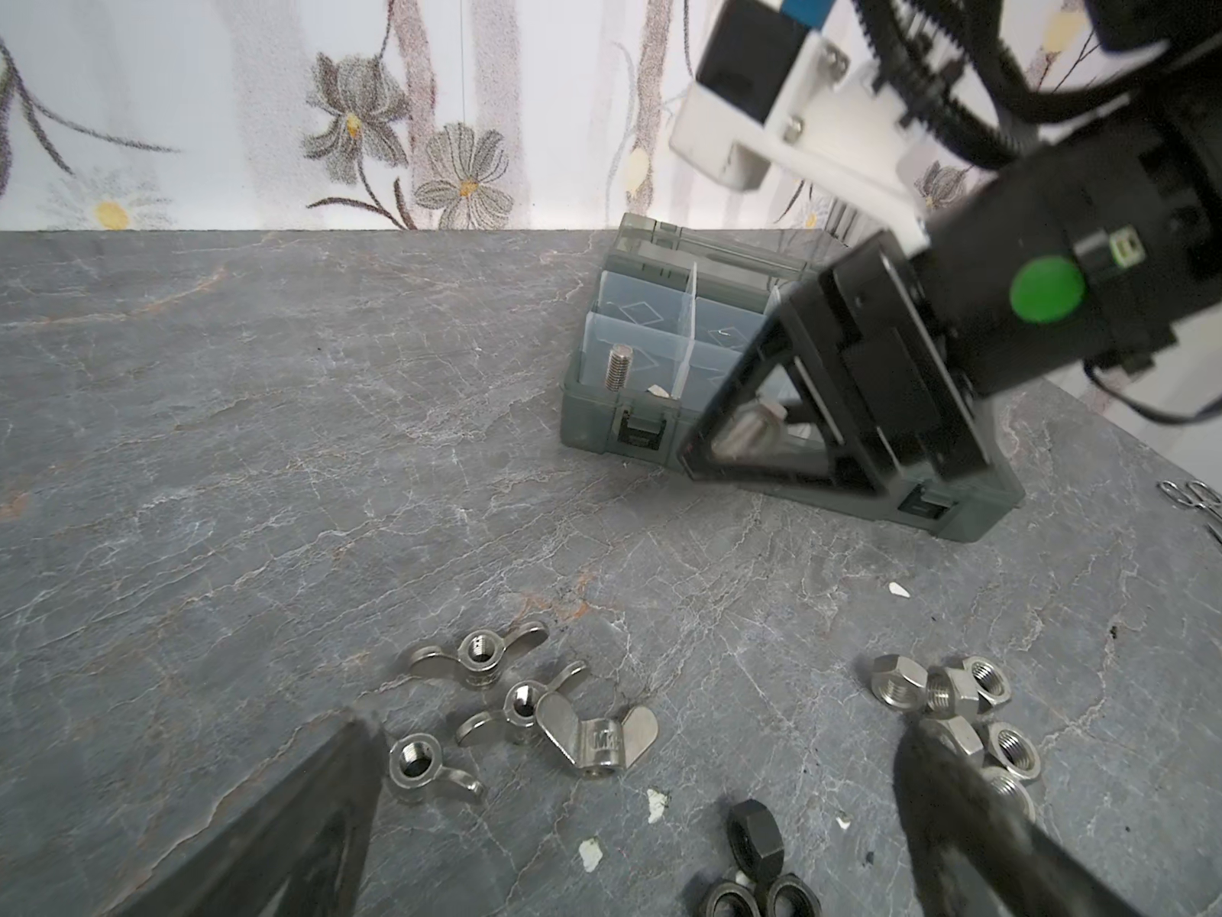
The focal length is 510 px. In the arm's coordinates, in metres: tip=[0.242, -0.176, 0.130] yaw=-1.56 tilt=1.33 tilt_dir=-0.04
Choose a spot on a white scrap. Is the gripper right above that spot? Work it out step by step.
White scrap: at (592, 851)
Where the gripper would land: (554, 892)
Error right in the image: about 0.012 m
Error up in the image: about 0.011 m
Image right, in the arm's axes = (cos(yaw), sin(yaw)) = (cos(-1.56), sin(-1.56)) = (0.011, -1.000)
Image up, in the arm's axes = (-sin(yaw), cos(yaw)) = (1.000, 0.011)
Move = error right * image right + error up * image up = 0.012 * (0.011, -1.000) + 0.011 * (1.000, 0.011) = (0.011, -0.012) m
Target = tip + move = (0.242, -0.176) + (0.011, -0.012) = (0.253, -0.188) m
Distance to move = sqrt(0.011^2 + (-0.012)^2) = 0.016 m
Lined up (within 0.02 m)? 0.016 < 0.02, so yes
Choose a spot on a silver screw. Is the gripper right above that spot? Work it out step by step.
Silver screw: at (617, 371)
Where the gripper would land: (554, 892)
Error right in the image: about 0.008 m
Error up in the image: about 0.239 m
Image right, in the arm's axes = (cos(yaw), sin(yaw)) = (cos(-1.56), sin(-1.56)) = (0.011, -1.000)
Image up, in the arm's axes = (-sin(yaw), cos(yaw)) = (1.000, 0.011)
Move = error right * image right + error up * image up = 0.008 * (0.011, -1.000) + 0.239 * (1.000, 0.011) = (0.239, -0.005) m
Target = tip + move = (0.242, -0.176) + (0.239, -0.005) = (0.481, -0.181) m
Distance to move = sqrt(0.239^2 + (-0.005)^2) = 0.239 m
Lined up (within 0.02 m)? 0.239 >= 0.02, so no
